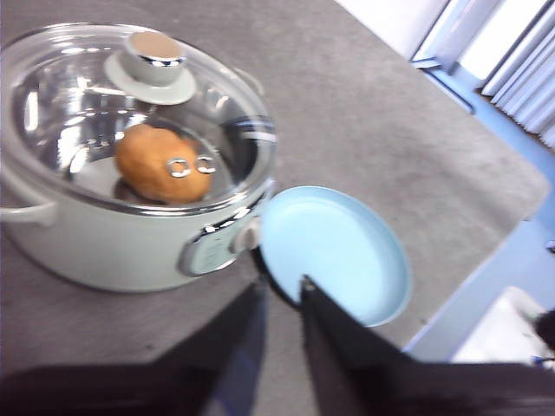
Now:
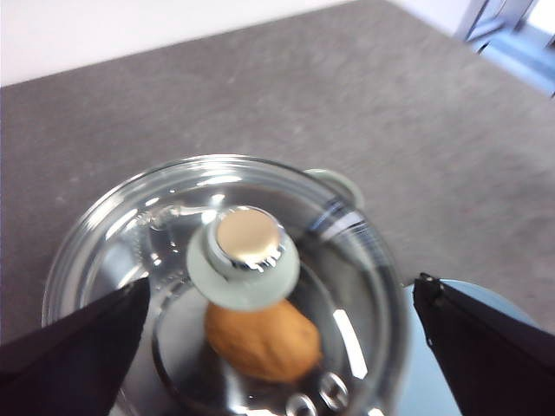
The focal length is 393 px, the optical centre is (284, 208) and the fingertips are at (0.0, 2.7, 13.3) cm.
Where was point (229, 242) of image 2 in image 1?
[142, 48]
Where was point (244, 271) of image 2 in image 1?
[150, 65]
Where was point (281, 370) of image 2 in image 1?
[172, 185]
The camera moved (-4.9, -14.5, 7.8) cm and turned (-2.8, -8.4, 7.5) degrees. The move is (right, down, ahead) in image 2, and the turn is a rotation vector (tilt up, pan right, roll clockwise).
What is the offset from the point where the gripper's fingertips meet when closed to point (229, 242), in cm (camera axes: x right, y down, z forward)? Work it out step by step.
In image 1: (142, 48)
Lens distortion: small
Corrected for the turn = (142, 48) rotated by (2.8, 8.4, -7.5) degrees = (182, 49)
Parallax in y = 49 - 242 = -193 px
Pixels from centre = 49 - 208 = -159 px
Depth = (focal length * move down - pixels from centre * move ahead) / parallax = (393 * (-14.5) - (-159) * 7.8) / (-193) = (-5698.5 - (-1240.2)) / (-193) = -4458.3 / (-193) = 23.1 cm
Right of the camera = (x - centre x) * depth / focal length = (229 - 284) * 23.1 / 393 = -3.2 cm
Down from the camera = (y - centre y) * depth / focal length = (242 - 208) * 23.1 / 393 = 2.0 cm
From the fingertips = (right, down, depth) - fingertips = (-3.2, 2.0, 23.1) - (0.0, 2.7, 13.3) = (-3.2, -0.7, 9.8) cm
Between the fingers? no
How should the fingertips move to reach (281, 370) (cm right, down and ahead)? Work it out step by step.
In image 1: (172, 185)
Lens distortion: small
Corrected for the turn = (172, 185) rotated by (2.8, 8.4, -7.5) degrees = (229, 177)
Parallax in y = 177 - 370 = -193 px
Pixels from centre = 177 - 208 = -31 px
Depth = (focal length * move down - pixels from centre * move ahead) / parallax = (393 * (-14.5) - (-31) * 7.8) / (-193) = (-5698.5 - (-241.8)) / (-193) = -5456.7 / (-193) = 28.3 cm
Right of the camera = (x - centre x) * depth / focal length = (281 - 284) * 28.3 / 393 = -0.2 cm
Down from the camera = (y - centre y) * depth / focal length = (370 - 208) * 28.3 / 393 = 11.7 cm
From the fingertips = (right, down, depth) - fingertips = (-0.2, 11.7, 28.3) - (0.0, 2.7, 13.3) = (-0.2, 9.0, 15.0) cm
Between the fingers? no
